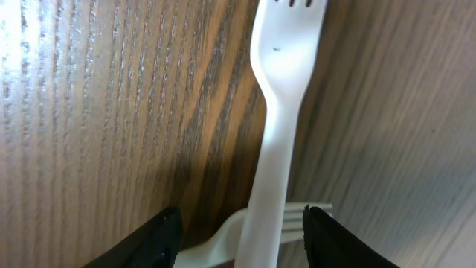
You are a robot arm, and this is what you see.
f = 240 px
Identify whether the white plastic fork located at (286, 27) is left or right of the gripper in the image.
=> right
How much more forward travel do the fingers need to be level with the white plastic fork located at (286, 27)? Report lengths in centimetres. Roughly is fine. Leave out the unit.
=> 2
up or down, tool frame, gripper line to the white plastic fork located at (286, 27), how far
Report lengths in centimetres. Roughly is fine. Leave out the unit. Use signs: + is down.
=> -7
